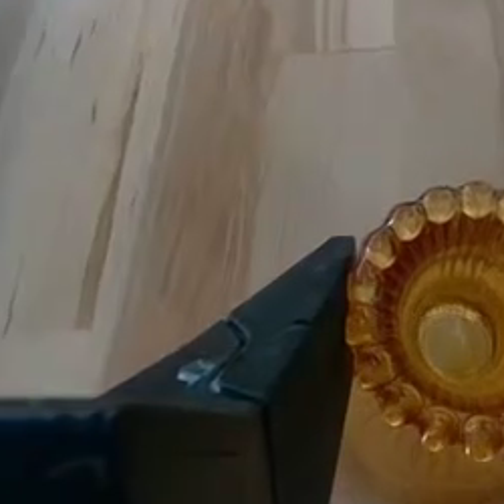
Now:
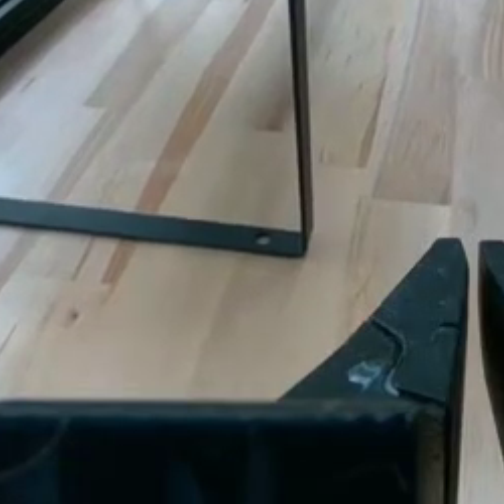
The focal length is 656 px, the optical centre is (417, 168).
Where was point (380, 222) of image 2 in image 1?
hidden
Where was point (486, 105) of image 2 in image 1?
[315, 123]
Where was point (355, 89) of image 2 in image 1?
[85, 122]
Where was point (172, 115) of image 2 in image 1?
out of view
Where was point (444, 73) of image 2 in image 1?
[245, 52]
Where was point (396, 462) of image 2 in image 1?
on the gripper
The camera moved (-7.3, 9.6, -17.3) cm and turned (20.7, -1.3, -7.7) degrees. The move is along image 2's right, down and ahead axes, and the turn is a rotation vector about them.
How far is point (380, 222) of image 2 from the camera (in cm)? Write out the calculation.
In image 1: hidden, so can't triangulate
Depth by eye ≈ 30.4 cm
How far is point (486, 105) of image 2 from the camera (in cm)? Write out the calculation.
In image 1: (315, 123)
Lens distortion: small
With the camera's turn undone = (315, 123) rotated by (-20.7, 1.3, 7.7) degrees = (317, 352)
Disparity in y = 352 - 105 = 247 px
Pixels from centre = 352 - 168 = 184 px
Depth = (focal length × move down - pixels from centre × move ahead) / disparity = (656 × 9.6 - 184 × (-17.3)) / 247 = (6297.6 - (-3183.2)) / 247 = 9480.8 / 247 = 38.4 cm
